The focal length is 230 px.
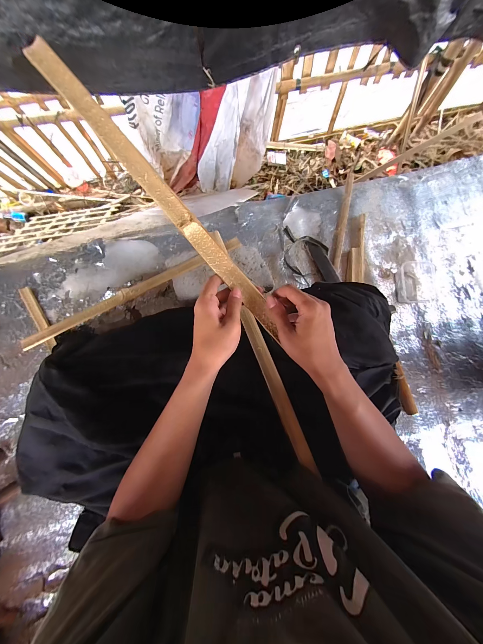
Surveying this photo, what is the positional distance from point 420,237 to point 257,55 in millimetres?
701

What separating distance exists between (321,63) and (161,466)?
1.393 m

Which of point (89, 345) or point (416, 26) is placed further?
point (416, 26)

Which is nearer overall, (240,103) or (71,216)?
(240,103)

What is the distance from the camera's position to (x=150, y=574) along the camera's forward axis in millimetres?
234

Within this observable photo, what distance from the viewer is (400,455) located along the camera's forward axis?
296 millimetres

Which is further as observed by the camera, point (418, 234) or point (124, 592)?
point (418, 234)

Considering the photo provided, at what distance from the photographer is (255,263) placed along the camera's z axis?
52.9cm

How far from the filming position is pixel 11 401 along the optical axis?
1.789 ft

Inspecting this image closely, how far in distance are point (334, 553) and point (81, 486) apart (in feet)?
1.220

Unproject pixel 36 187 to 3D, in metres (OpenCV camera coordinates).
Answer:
(-1.094, -0.719, 1.227)

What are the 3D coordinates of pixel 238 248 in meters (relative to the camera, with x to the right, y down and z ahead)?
(-0.008, -0.171, 0.532)

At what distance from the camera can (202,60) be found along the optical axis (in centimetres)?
64.0

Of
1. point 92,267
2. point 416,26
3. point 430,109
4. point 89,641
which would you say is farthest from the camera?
point 430,109

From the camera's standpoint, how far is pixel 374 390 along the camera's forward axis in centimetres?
37.6

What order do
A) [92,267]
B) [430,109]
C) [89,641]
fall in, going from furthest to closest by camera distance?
[430,109] > [92,267] > [89,641]

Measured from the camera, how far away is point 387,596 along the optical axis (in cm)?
18.6

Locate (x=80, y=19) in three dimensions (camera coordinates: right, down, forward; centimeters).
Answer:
(-37.5, -70.6, 53.6)

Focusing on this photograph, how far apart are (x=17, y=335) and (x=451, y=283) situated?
1114mm

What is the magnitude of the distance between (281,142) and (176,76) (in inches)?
27.58

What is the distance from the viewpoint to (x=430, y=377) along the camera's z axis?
0.577 meters

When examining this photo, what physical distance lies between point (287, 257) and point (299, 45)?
2.310ft

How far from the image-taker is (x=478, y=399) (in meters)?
0.567
